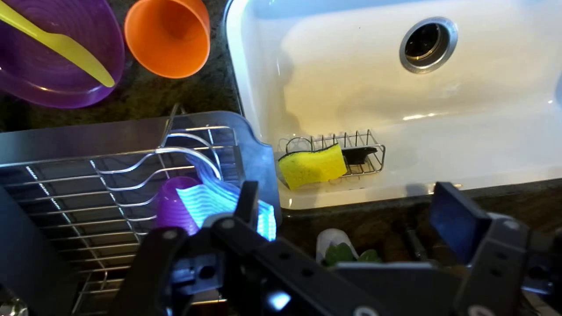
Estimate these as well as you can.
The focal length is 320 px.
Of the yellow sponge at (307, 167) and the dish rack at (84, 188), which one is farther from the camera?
That's the yellow sponge.
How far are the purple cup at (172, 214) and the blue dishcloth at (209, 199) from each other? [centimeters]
Best guess: 5.5 cm.
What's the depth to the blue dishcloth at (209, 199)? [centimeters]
The camera is 40.0 cm from the blue dishcloth at (209, 199).
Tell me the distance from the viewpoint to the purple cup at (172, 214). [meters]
Somewhere near 0.410 m.
